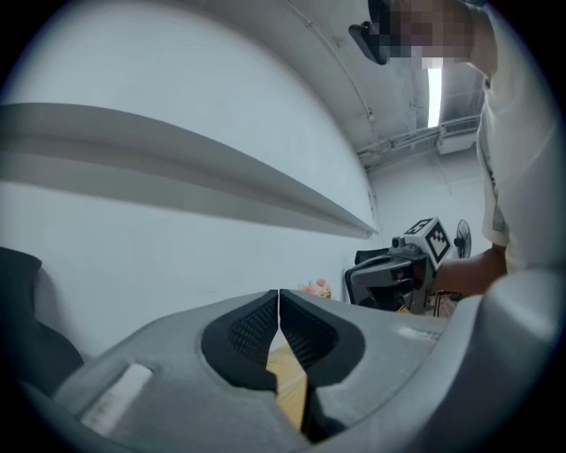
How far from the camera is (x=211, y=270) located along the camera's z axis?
1.297 ft

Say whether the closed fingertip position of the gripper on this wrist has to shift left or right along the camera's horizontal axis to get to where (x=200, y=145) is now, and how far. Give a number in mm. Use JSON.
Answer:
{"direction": "left", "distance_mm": 235}

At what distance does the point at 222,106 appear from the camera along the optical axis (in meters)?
0.317

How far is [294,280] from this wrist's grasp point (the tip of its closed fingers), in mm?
607

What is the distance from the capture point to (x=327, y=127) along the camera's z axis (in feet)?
3.821

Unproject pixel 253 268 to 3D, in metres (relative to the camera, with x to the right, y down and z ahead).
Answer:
(-0.117, 0.173, 0.509)

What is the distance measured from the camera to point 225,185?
478 millimetres

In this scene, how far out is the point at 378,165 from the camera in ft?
9.560

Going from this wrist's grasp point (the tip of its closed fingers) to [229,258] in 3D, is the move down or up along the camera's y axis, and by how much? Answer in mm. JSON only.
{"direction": "down", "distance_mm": 67}

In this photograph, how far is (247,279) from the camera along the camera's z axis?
481 mm

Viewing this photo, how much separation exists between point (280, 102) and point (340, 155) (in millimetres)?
913

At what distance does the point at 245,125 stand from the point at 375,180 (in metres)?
3.697

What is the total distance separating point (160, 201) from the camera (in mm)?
311

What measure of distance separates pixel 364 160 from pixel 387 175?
2.386ft

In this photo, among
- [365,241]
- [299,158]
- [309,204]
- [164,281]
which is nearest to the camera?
[164,281]

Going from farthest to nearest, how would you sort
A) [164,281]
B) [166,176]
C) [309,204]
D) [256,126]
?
[309,204], [256,126], [166,176], [164,281]

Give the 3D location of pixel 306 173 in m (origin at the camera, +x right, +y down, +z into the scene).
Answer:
(0.111, -0.243, 0.603)

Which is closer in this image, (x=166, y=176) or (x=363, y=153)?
(x=166, y=176)

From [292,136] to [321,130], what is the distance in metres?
0.611

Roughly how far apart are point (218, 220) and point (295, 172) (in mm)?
361

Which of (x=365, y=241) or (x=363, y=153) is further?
(x=363, y=153)

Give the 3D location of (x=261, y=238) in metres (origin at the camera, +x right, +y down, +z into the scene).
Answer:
(-0.092, 0.057, 0.565)

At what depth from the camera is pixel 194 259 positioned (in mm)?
362

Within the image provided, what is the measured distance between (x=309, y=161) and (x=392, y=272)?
0.638m

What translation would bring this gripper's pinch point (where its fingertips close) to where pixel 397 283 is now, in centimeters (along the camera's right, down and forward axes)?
(16.9, 3.7, 4.9)

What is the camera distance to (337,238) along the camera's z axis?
1.158 metres

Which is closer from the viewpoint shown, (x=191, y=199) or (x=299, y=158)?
(x=191, y=199)
